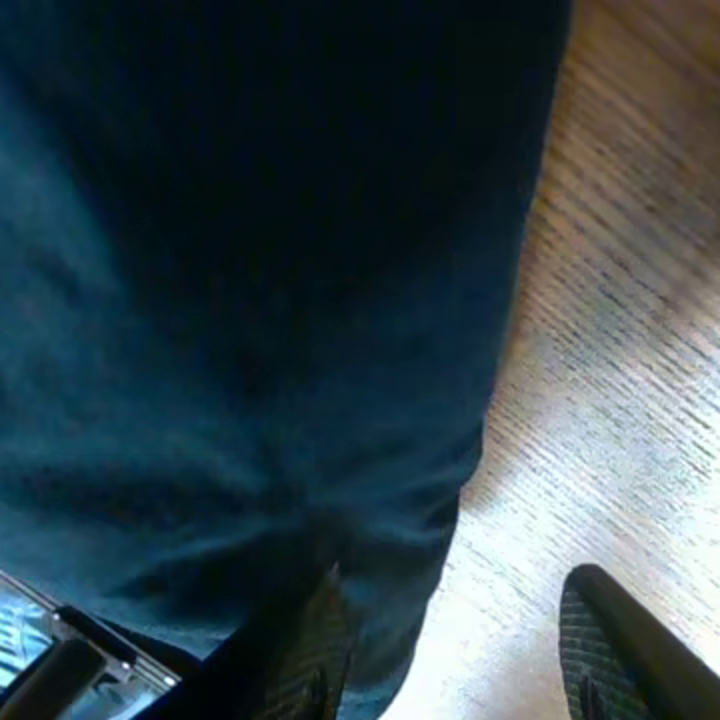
[request] Gripper-frame vertical error to the navy garment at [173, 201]? Use a full sentence.
[reply] The up/down offset of the navy garment from the tool axis, in the gripper's own frame, is 5.4 centimetres up.
[request] Could you tell me how far to the left or right the navy garment is from the fingers? Use a full sentence.
[reply] I need to move sideways to line up with the navy garment, and the move is 3.8 centimetres left.
[request] The navy garment: how far in front of the fingers, along the direction the hand points? Use a full sentence.
[reply] The approach-axis offset between the TCP and the navy garment is 1.8 centimetres.
